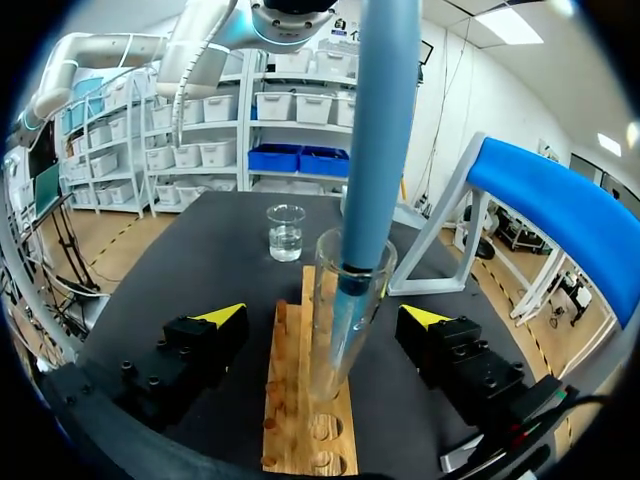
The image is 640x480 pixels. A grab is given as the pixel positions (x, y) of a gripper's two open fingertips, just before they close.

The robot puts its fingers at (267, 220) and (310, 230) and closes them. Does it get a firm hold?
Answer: Yes

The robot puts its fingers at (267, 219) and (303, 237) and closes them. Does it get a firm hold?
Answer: Yes

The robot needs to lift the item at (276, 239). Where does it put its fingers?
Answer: [[261, 227], [310, 228]]

